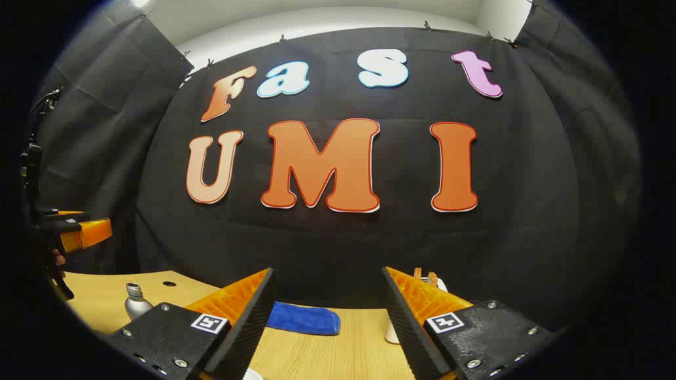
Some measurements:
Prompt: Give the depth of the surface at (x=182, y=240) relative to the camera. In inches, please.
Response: I'd estimate 25.6 in.

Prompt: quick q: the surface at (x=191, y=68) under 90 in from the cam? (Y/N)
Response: Y.

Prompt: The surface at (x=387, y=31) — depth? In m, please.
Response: Maybe 0.654 m.

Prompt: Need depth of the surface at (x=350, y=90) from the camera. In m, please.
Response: 0.623 m, roughly.

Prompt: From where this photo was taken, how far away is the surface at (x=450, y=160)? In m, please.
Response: Maybe 0.518 m.

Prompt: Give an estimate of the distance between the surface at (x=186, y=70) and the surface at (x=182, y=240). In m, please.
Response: approx 1.248 m

